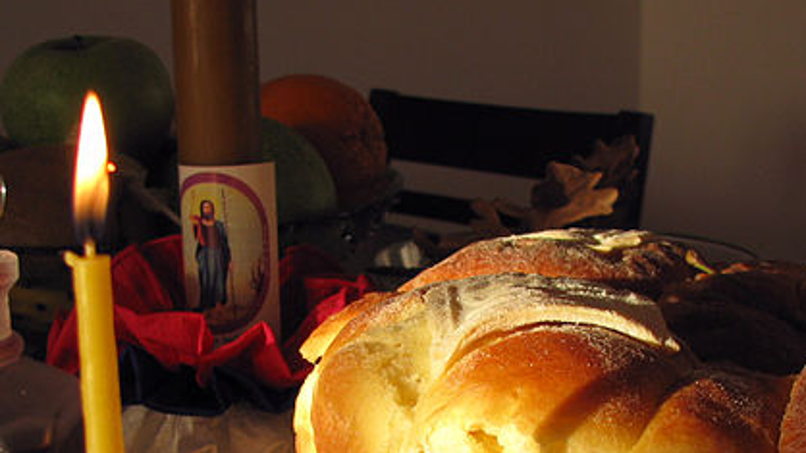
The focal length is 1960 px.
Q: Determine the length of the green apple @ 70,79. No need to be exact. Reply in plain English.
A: The length of the green apple @ 70,79 is about 8 centimetres.
